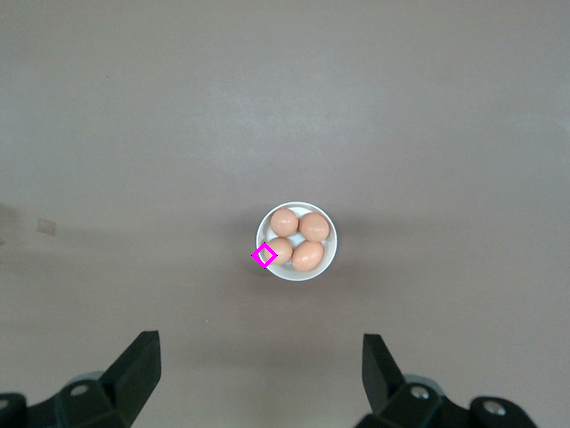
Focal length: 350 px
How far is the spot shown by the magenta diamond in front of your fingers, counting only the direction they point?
Approx. 13.8 inches.

